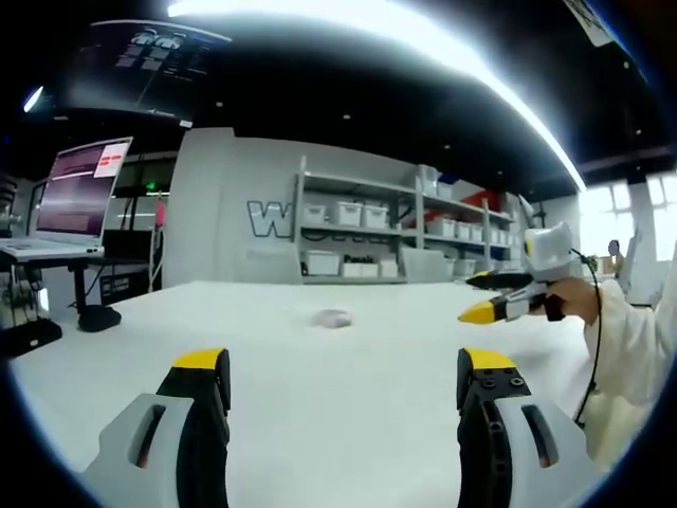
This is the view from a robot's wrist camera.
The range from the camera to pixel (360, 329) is 43 centimetres.
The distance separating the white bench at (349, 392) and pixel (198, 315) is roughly 40 centimetres.
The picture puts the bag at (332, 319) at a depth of 45 centimetres.
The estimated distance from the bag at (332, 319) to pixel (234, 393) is 29 centimetres.
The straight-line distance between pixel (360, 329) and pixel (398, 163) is 397 centimetres.
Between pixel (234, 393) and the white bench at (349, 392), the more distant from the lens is the white bench at (349, 392).
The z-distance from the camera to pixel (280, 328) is 41 centimetres.
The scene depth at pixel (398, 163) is 381 centimetres.
